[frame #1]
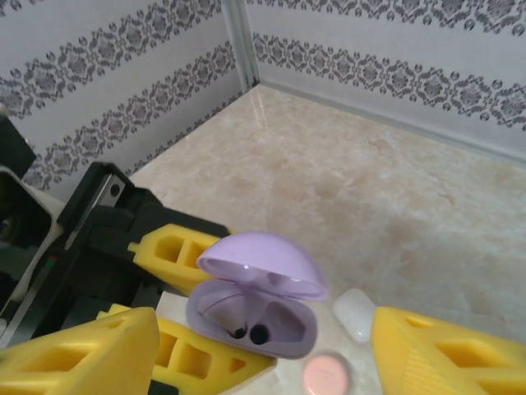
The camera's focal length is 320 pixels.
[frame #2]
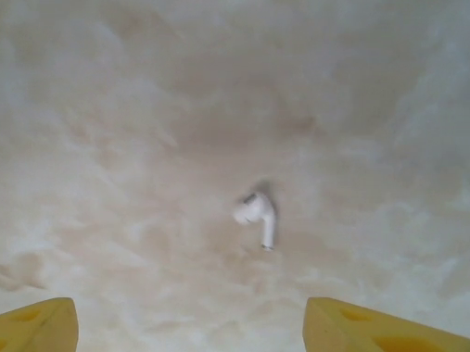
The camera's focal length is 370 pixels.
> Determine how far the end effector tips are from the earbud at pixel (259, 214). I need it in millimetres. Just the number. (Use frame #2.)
120
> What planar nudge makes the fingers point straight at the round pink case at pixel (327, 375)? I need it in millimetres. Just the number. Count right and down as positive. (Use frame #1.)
[67, 237]
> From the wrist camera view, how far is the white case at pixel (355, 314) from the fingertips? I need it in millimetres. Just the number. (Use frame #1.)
312
